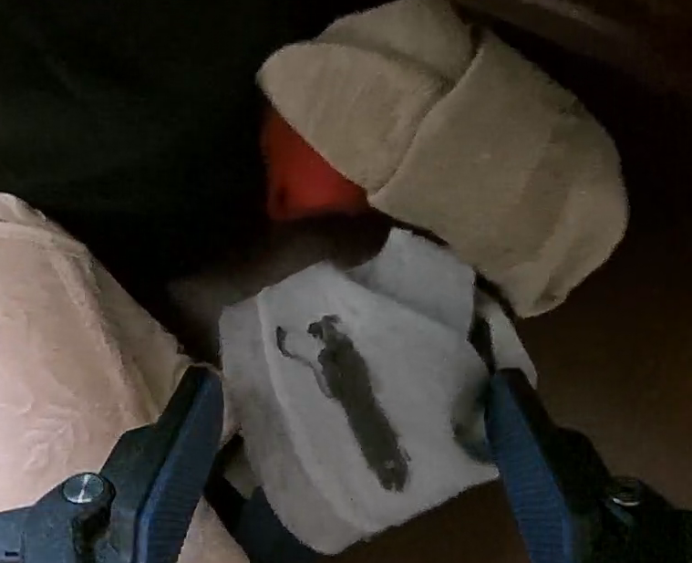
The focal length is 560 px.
### What's the depth of pixel (x=346, y=123) in this frame? Report lengths in m. Answer in JSON.
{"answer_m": 0.118}

### Report the depth value at pixel (x=267, y=305). Report lengths in m. Answer in JSON.
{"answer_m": 0.129}

### Measure how much further back pixel (x=149, y=196) is relative to pixel (x=450, y=39). Report lengths in m. Answer in JSON.
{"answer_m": 0.025}

### Distance between pixel (x=346, y=123) and pixel (x=149, y=196) please
Report lengths in m. Answer in JSON.
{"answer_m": 0.052}

### camera to pixel (x=288, y=202) distance pls
Report lengths in m. Answer in JSON.
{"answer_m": 0.139}

